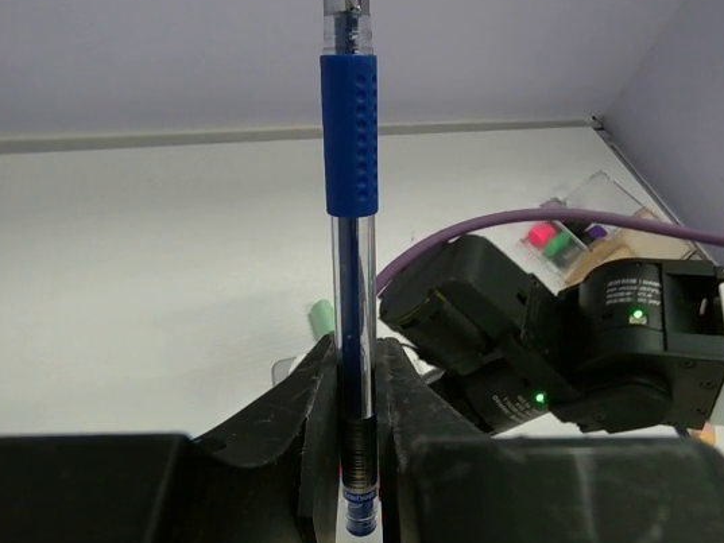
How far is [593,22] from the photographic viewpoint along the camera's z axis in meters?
0.782

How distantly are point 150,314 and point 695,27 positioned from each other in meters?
0.876

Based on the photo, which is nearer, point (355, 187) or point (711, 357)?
point (355, 187)

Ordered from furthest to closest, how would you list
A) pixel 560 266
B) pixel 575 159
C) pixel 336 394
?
pixel 575 159, pixel 560 266, pixel 336 394

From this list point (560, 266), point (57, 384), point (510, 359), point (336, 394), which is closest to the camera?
point (336, 394)

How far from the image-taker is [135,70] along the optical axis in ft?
2.004

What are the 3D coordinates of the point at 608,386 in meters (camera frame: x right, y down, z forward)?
(0.119, 0.055, 0.246)

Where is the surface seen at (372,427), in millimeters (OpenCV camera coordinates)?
(3, 36, 120)

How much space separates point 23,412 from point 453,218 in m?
0.504

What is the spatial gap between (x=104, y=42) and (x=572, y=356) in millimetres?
570

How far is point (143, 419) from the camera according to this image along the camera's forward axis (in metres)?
0.444

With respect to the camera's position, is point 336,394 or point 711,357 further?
point 711,357

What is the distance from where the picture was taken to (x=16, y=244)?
20.39 inches

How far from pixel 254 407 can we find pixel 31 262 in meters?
0.512

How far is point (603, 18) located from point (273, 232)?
0.597 metres

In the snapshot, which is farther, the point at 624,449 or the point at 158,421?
the point at 158,421

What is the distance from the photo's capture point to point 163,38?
0.593 meters

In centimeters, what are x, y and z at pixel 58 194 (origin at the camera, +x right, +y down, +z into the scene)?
(-31.9, -8.1, 56.6)

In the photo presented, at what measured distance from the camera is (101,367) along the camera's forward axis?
1.517 ft

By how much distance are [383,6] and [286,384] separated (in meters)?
0.647

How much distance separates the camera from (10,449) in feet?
0.112

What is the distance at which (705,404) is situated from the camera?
0.238 metres

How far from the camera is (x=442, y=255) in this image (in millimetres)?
277
